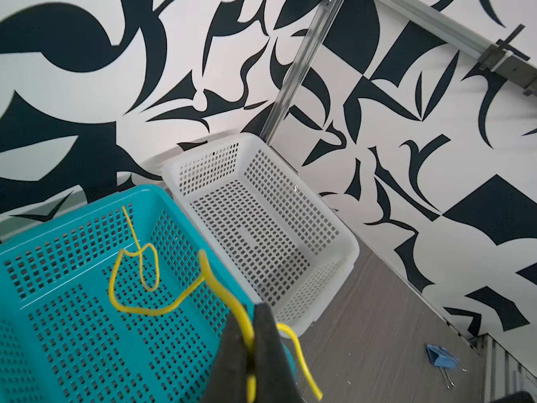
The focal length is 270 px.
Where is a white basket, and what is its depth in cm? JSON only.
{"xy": [287, 249], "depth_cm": 59.6}
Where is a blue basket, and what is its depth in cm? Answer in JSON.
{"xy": [64, 358], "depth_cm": 35.0}
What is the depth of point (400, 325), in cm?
58.1
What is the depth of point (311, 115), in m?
0.767
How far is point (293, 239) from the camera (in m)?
0.615
